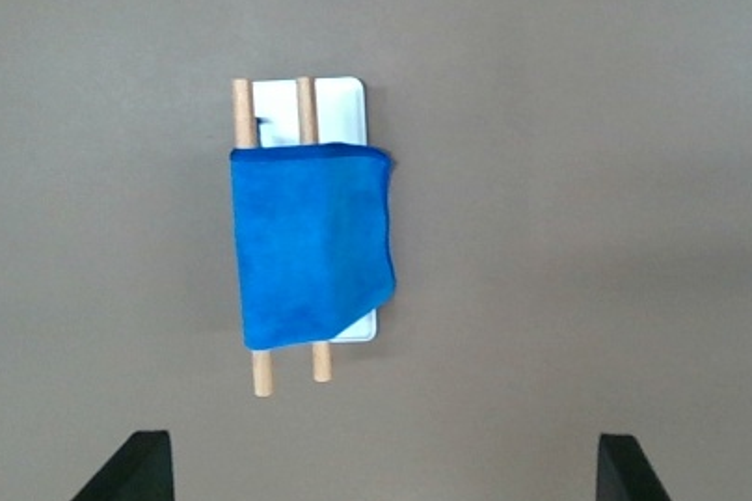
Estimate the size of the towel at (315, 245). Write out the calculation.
Physical span: about 14.8 cm
Edges: (310, 147), (321, 340)
Apparent span = sqrt((321 - 310)^2 + (340 - 147)^2) = 193 px
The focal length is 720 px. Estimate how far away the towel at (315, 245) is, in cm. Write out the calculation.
Distance = focal length * physical span / apparent span = 720 * 14.8 / 193 = 55.2 cm
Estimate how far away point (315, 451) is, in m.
0.692
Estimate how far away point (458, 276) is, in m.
0.666
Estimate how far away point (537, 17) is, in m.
0.637
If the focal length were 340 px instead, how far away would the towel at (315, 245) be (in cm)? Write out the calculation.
Distance = focal length * physical span / apparent span = 340 * 14.8 / 193 = 26.1 cm
